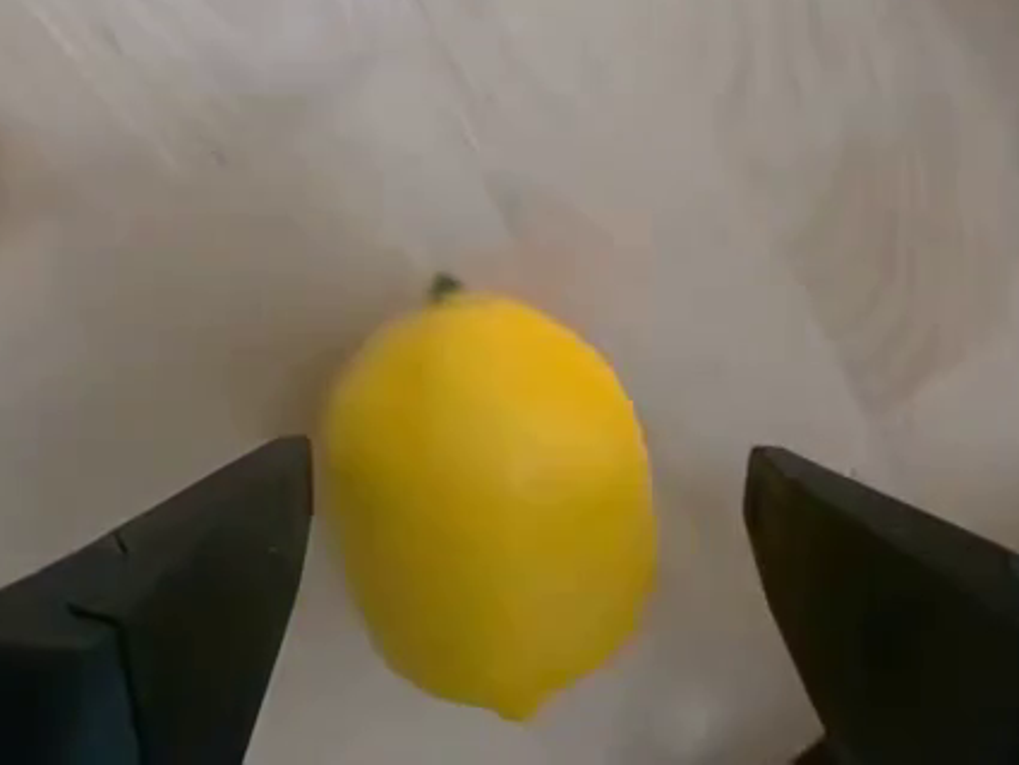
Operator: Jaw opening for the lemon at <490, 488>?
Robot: It's about 5.5 cm across.
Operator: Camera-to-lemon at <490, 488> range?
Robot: Roughly 11.4 cm.
